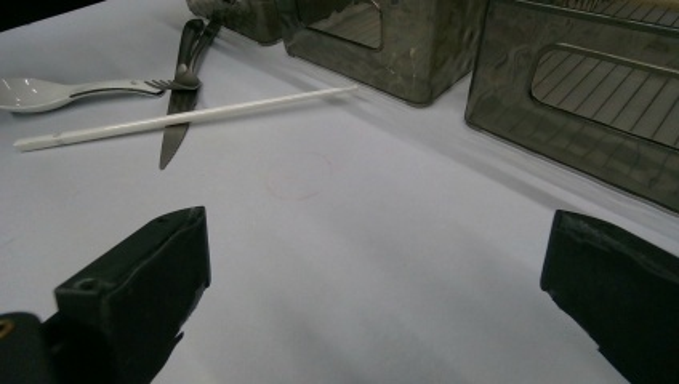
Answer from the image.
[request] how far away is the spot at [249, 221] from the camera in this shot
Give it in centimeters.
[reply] The spot at [249, 221] is at a depth of 19 cm.
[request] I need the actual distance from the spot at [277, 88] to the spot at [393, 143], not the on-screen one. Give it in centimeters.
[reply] The segment joining the spot at [277, 88] and the spot at [393, 143] has a length of 11 cm.
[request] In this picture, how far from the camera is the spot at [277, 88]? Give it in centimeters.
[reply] Measured from the camera, the spot at [277, 88] is 27 cm away.
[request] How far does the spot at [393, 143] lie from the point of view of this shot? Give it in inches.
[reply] The distance between the lens and the spot at [393, 143] is 8 in.
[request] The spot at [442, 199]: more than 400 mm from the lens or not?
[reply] no
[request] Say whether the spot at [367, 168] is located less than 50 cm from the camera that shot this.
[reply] yes
